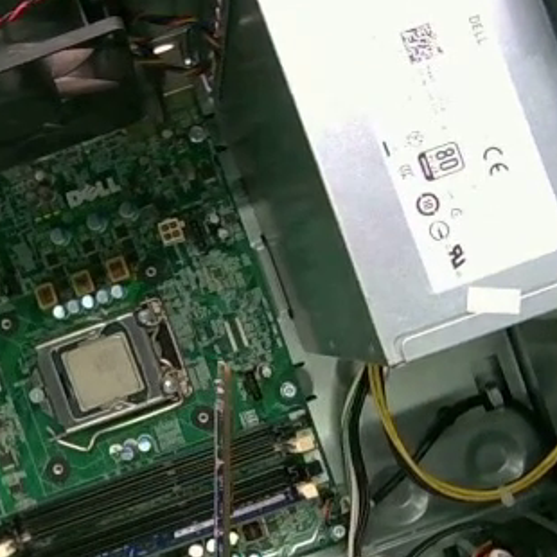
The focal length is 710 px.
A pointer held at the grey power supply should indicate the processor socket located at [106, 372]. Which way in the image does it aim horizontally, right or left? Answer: left
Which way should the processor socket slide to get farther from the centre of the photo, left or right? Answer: left
